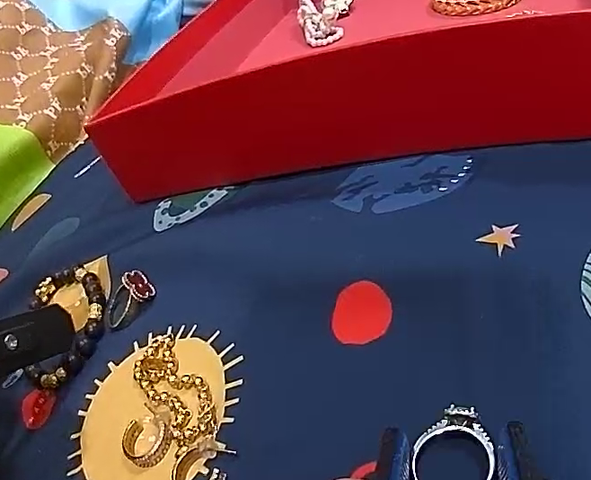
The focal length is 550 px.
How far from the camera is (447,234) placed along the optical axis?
0.165 m

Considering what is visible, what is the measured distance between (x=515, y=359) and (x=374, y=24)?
0.259 metres

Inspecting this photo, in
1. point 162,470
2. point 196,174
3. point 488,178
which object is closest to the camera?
point 162,470

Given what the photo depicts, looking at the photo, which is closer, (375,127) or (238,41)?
(375,127)

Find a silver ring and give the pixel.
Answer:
[454, 463]

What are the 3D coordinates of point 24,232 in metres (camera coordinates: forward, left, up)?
(0.326, 0.175, 0.010)

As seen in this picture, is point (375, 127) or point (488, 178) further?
point (375, 127)

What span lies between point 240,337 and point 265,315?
0.011 m

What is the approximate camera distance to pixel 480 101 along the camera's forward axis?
177 mm

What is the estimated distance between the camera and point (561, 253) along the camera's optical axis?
14.2 centimetres

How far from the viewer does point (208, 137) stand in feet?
0.744

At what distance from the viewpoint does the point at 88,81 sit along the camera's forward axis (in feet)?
1.423

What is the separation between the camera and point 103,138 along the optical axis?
0.802ft

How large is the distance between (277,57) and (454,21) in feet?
0.371

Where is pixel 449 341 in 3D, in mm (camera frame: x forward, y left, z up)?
(140, -40, -26)

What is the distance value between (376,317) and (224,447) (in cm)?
5.7

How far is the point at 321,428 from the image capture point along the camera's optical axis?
0.139 m

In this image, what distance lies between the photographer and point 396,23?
317 millimetres
